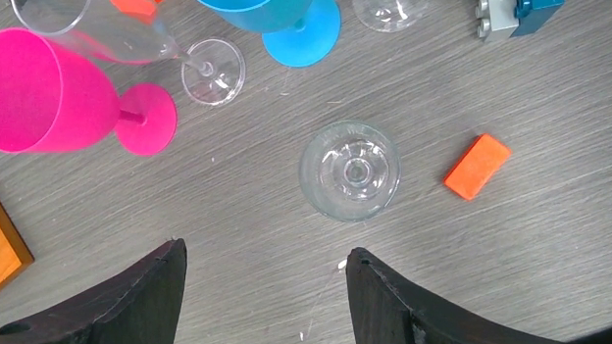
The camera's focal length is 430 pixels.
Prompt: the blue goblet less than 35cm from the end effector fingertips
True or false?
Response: True

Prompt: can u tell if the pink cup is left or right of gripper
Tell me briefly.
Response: From what I can see, left.

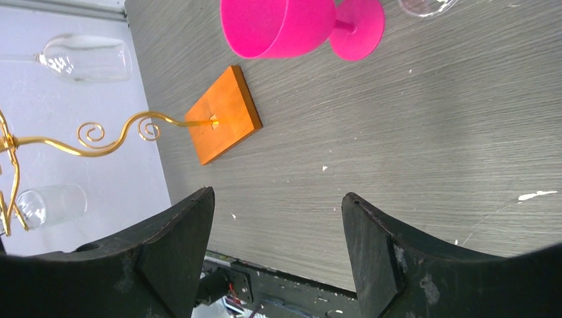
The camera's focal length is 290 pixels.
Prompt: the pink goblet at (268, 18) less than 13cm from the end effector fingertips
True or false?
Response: False

